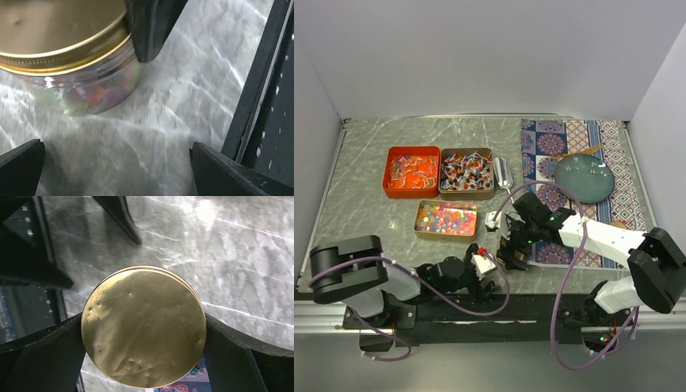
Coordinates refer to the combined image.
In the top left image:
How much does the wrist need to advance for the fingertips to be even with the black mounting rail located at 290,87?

3.8 cm more.

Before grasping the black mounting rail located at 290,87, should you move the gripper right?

yes

